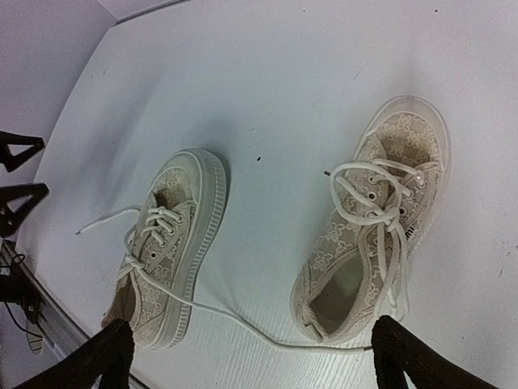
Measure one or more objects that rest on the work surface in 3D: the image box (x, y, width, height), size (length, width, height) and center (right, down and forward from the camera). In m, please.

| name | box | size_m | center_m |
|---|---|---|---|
| beige lace sneaker | [291, 96, 160, 248] | [0.217, 0.095, 0.085] | [0.103, 0.014, 0.219] |

